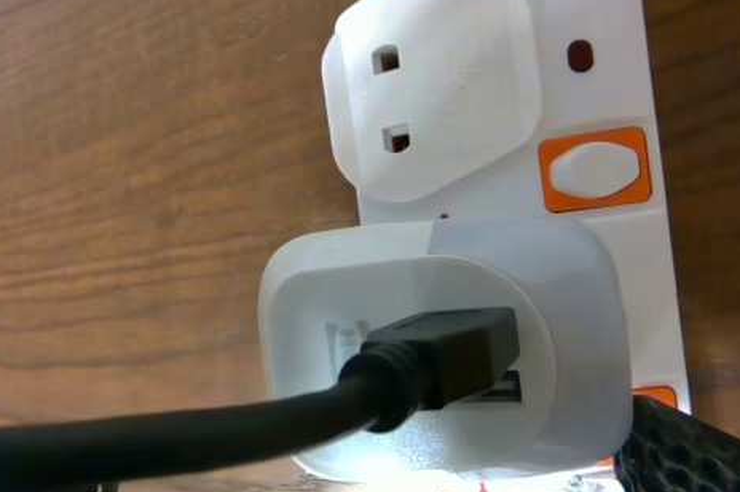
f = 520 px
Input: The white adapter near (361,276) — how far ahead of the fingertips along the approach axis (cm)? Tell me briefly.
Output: The gripper's remaining advance to be level with the white adapter near (361,276) is 1.0 cm.
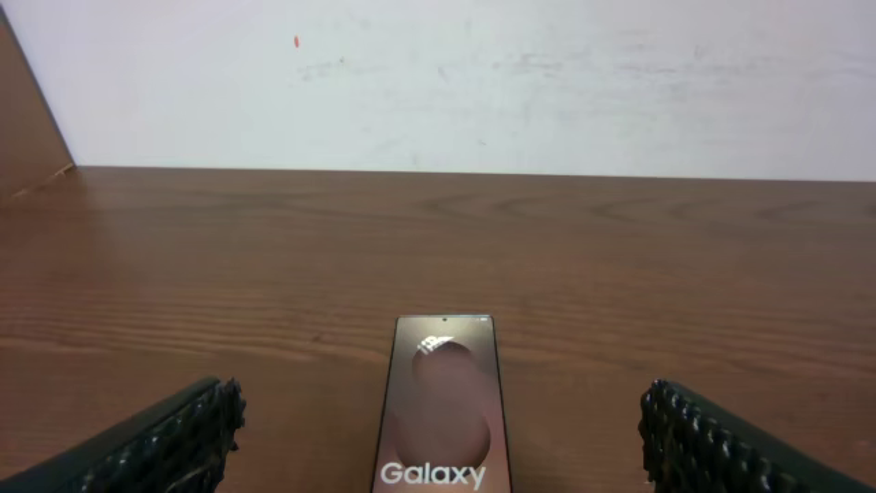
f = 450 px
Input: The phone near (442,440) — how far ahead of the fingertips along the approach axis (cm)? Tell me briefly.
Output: The gripper's remaining advance to be level with the phone near (442,440) is 11.2 cm.
